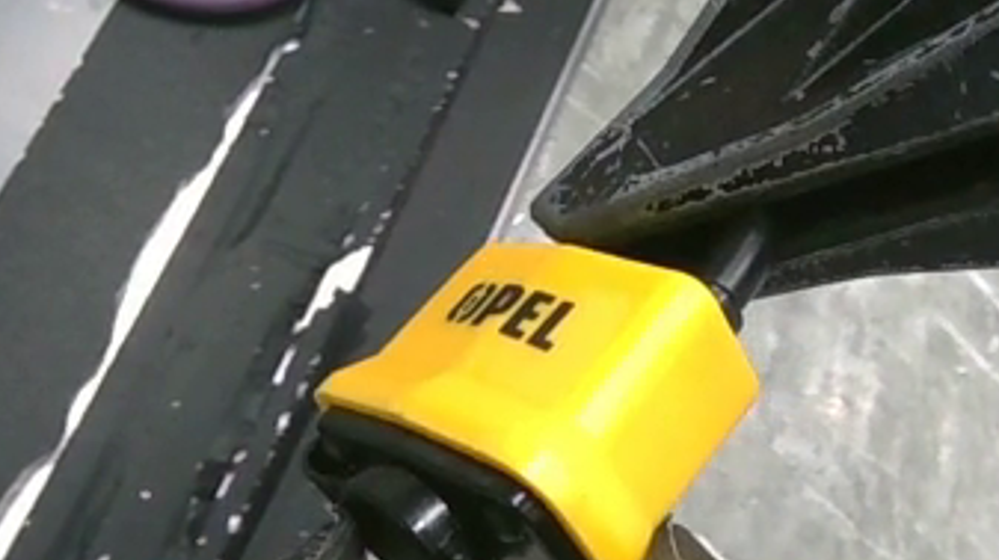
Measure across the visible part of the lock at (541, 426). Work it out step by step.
True size ~ 5.3 cm
Edges: (316, 440), (739, 415)
Size in pixels = sqrt((739 - 316)**2 + (440 - 415)**2) = 424 px
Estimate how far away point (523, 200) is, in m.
0.450
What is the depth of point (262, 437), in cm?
39.4
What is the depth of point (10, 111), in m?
0.386
